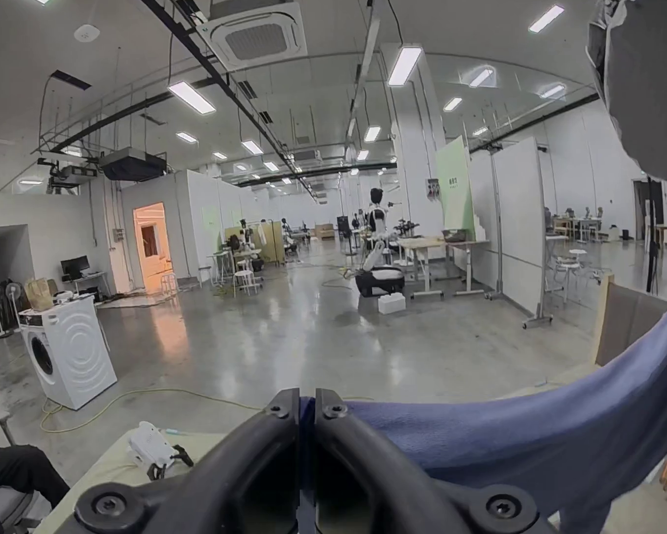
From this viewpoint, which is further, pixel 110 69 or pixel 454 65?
pixel 454 65

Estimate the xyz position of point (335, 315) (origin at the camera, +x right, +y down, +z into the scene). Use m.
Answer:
(0.028, 0.602, 3.413)

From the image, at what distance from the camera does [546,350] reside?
1.77 m

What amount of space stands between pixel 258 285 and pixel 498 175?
14.996ft

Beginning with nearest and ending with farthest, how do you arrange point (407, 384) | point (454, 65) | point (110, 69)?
point (407, 384) → point (110, 69) → point (454, 65)

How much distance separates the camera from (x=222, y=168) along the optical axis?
698.0cm

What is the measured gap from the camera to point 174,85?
286.6cm

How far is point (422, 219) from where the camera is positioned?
5503 mm

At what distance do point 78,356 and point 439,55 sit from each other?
814.3 cm

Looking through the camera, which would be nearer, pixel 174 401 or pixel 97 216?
pixel 174 401

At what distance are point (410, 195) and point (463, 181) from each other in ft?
7.21

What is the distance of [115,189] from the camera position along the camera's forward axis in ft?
18.29

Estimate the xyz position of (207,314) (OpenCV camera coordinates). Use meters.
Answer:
(-1.942, 0.729, 3.944)

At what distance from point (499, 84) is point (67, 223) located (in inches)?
454.90

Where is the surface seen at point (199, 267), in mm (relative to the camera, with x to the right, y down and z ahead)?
(-3131, -7, 5985)

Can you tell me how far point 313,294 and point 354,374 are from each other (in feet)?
8.42

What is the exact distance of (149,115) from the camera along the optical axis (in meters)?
4.99

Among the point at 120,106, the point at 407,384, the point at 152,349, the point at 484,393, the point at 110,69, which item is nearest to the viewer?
the point at 484,393

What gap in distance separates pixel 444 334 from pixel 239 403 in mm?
1900

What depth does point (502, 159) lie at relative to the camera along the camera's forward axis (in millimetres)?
2617

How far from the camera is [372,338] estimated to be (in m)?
2.63

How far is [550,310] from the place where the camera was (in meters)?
2.44

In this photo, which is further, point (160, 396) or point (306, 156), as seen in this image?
point (306, 156)
